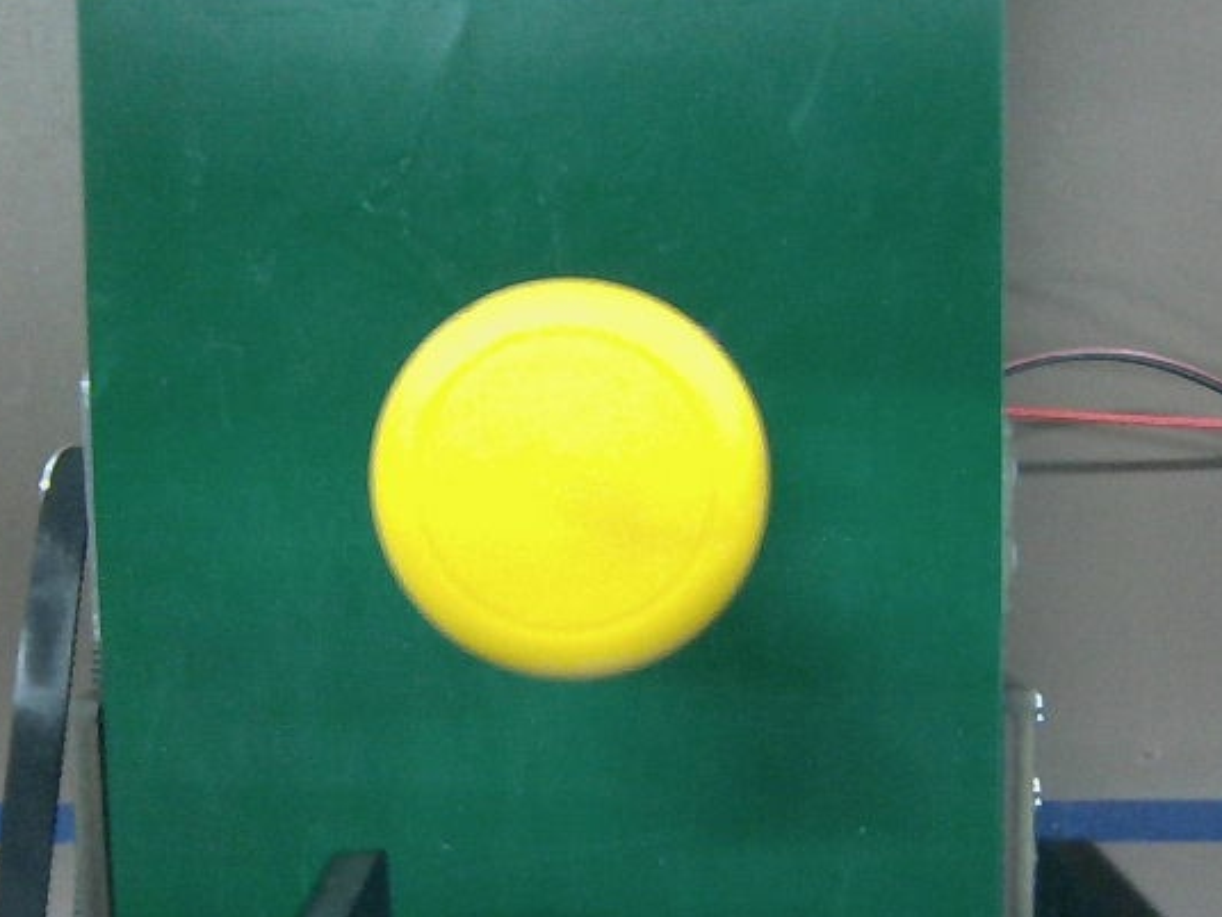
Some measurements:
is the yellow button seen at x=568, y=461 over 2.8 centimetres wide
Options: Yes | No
Yes
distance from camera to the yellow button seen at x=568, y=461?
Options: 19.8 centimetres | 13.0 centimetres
13.0 centimetres
